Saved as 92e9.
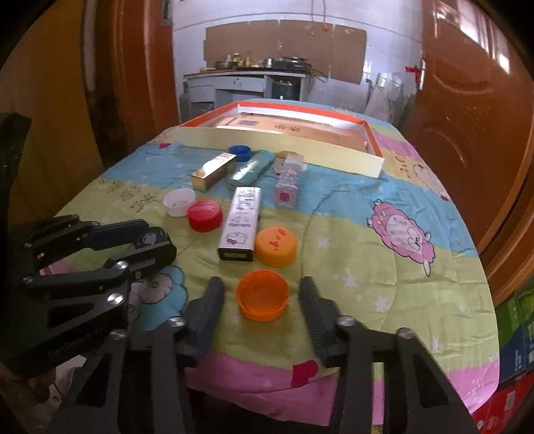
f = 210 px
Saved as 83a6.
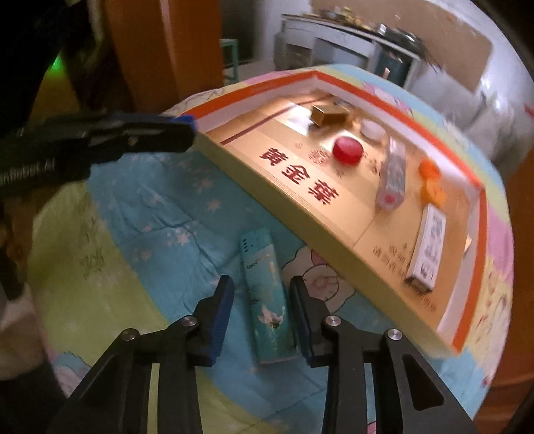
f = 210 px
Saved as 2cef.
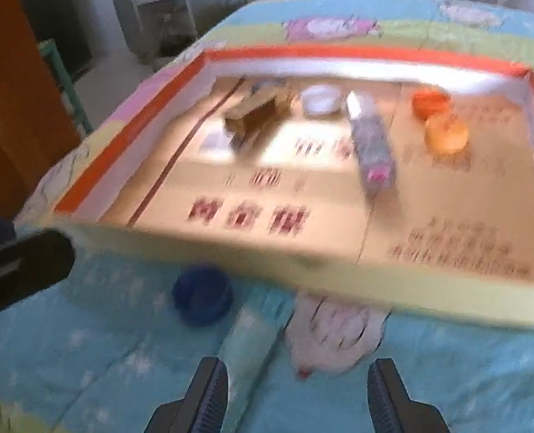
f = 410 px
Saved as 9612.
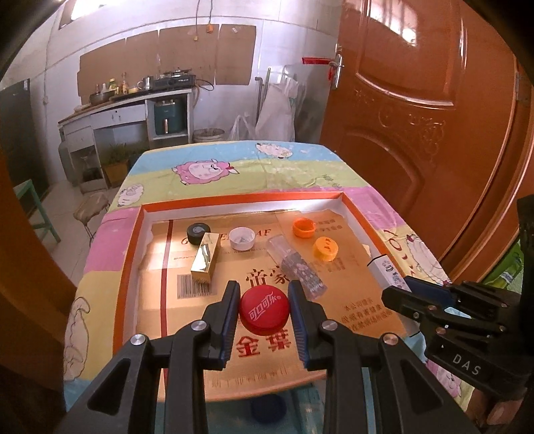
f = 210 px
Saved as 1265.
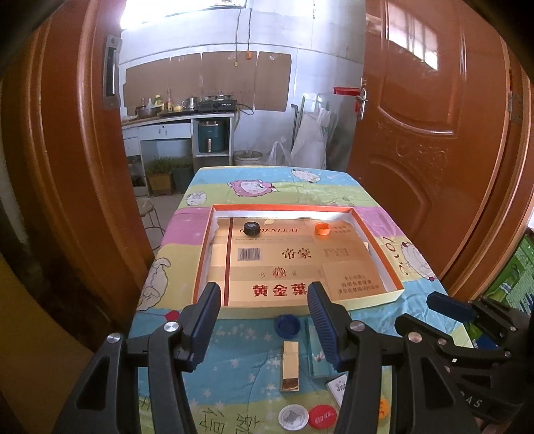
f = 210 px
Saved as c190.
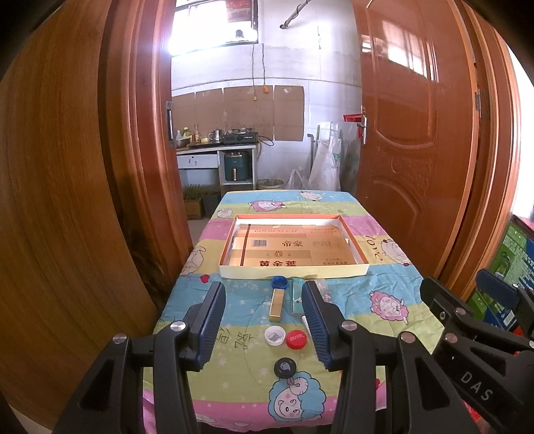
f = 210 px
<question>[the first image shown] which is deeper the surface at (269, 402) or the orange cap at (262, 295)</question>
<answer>The orange cap at (262, 295).</answer>
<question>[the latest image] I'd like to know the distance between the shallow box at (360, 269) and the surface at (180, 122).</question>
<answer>97.3 inches.</answer>
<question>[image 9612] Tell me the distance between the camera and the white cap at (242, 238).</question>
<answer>9.3 inches.</answer>
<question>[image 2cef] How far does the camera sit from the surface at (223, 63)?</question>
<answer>15.0 inches.</answer>
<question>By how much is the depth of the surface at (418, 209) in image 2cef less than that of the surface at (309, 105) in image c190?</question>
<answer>67.5 inches.</answer>
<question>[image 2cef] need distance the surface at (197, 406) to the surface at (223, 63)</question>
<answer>13.8 inches.</answer>
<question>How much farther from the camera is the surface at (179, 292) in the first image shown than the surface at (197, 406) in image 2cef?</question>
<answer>1.3 inches.</answer>
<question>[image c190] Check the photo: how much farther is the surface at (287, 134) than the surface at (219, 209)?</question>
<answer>55.3 inches.</answer>
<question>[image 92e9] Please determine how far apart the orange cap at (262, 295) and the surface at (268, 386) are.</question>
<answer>2.2 inches.</answer>
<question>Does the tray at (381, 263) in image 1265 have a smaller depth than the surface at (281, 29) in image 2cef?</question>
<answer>Yes.</answer>
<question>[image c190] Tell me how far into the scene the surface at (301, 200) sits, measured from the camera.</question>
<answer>30.0 inches.</answer>
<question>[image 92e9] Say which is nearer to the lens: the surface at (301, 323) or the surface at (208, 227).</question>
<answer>The surface at (301, 323).</answer>
